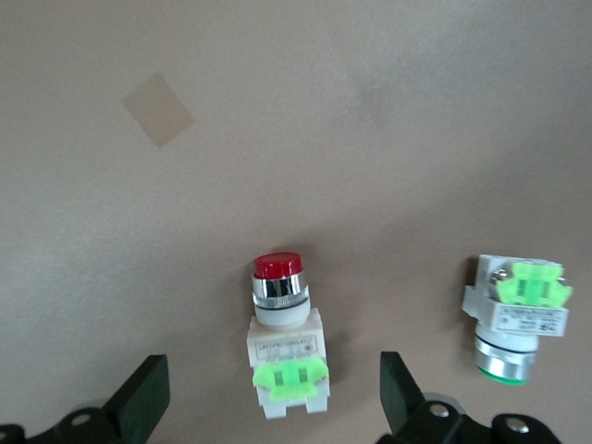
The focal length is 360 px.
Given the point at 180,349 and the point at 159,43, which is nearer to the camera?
the point at 159,43

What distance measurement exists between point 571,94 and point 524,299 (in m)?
0.109

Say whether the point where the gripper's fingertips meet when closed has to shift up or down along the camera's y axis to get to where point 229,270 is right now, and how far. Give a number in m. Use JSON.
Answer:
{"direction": "up", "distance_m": 0.039}

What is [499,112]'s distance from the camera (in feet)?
0.600

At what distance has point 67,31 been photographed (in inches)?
6.66

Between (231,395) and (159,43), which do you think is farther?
(231,395)

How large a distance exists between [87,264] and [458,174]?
19.8cm

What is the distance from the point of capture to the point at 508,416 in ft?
0.328

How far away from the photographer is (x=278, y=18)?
0.173 metres

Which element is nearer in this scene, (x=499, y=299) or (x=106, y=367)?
(x=499, y=299)

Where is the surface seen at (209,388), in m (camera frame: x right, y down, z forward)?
(-0.049, 0.089, 0.196)

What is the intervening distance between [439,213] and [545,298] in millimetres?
63

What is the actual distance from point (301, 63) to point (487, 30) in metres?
0.094

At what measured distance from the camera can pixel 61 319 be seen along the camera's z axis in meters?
0.187

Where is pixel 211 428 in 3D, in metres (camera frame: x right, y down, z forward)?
(-0.049, 0.114, 0.199)

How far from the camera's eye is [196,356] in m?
0.193

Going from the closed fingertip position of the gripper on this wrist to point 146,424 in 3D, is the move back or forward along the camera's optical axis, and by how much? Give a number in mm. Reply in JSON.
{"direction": "back", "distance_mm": 36}

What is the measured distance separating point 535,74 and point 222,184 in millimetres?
169

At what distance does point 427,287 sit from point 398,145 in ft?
0.254

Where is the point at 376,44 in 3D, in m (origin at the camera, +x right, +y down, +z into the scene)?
(0.038, -0.089, 0.176)

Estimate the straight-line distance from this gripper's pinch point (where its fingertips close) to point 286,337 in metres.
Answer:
0.012

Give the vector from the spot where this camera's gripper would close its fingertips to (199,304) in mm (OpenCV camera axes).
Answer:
(-42, -20, 25)

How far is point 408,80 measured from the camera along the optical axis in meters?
0.179

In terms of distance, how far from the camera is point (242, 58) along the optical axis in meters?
0.174

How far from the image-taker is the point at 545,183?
0.189 m
